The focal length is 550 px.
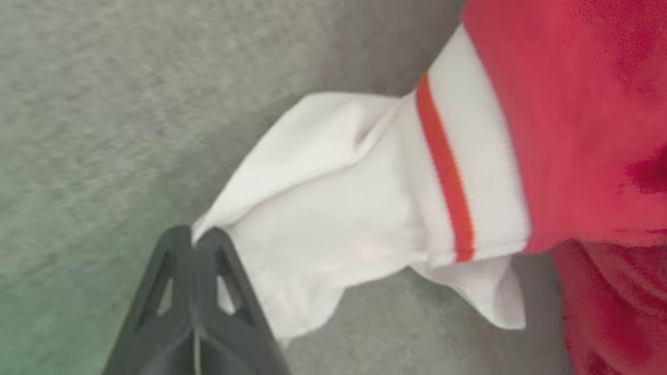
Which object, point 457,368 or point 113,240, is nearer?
point 113,240

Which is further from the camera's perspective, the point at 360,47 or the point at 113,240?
the point at 360,47

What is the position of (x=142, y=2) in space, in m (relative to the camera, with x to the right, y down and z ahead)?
(-0.035, -0.035, 0.097)

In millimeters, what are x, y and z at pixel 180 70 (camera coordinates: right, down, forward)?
(-29, -23, 102)

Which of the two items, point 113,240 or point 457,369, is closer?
point 113,240

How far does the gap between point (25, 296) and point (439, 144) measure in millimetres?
81

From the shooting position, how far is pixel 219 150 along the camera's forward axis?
108 mm

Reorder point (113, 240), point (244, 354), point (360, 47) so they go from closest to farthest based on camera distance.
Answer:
point (244, 354)
point (113, 240)
point (360, 47)

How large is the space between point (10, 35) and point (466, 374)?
0.13 metres

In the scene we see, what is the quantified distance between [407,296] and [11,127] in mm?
97

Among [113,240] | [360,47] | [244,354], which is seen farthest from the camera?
[360,47]

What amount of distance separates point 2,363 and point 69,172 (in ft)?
0.12

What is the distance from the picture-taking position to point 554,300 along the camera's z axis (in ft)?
0.57

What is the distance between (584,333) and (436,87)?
78 mm

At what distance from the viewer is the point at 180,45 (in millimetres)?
102

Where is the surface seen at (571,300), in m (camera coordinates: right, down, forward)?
(0.058, 0.028, 0.156)

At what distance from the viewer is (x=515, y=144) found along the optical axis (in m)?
0.11

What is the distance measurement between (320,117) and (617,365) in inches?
3.51

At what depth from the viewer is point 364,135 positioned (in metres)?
0.12

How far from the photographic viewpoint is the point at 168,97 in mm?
101

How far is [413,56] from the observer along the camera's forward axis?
135 millimetres

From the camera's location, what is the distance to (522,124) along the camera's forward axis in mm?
110

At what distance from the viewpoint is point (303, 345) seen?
0.405ft
